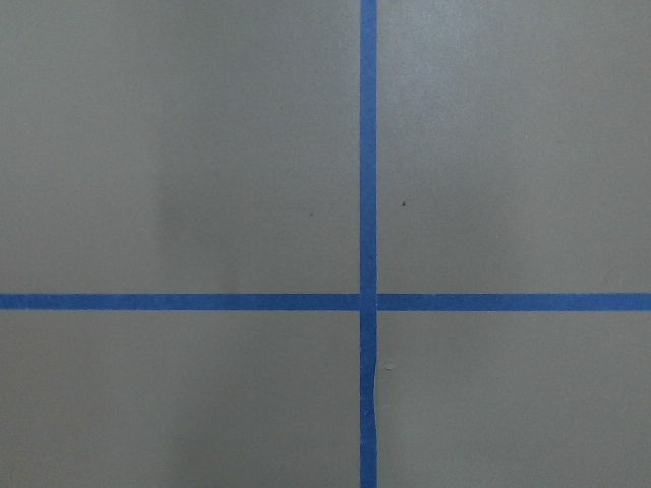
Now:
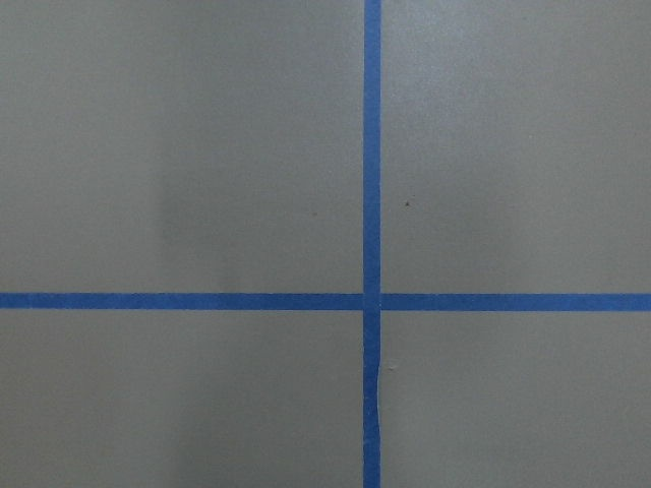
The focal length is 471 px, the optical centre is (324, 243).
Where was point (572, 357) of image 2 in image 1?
[568, 357]
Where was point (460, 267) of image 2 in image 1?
[456, 267]
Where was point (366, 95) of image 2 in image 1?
[363, 95]
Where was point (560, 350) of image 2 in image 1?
[557, 349]
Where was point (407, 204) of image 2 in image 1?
[403, 205]
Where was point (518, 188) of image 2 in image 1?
[514, 188]
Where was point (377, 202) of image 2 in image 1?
[374, 203]
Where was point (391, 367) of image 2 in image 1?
[388, 367]
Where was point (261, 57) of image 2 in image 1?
[258, 57]
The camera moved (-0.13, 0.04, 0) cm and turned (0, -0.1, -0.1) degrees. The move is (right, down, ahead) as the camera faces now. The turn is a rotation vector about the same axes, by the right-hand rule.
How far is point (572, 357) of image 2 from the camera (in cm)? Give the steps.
Match in image 1: (568, 357)
Lens distortion: small
Corrected for the turn = (568, 357) rotated by (0, 0.1, 0.1) degrees = (569, 358)
Disparity in x = 569 - 572 = -3 px, too small to triangulate
Depth by eye ≈ 26.9 cm
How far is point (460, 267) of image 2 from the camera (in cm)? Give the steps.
Match in image 1: (456, 267)
Lens distortion: small
Corrected for the turn = (456, 267) rotated by (0, 0.1, 0.1) degrees = (457, 267)
Disparity in x = 457 - 460 = -3 px, too small to triangulate
Depth by eye ≈ 27.6 cm
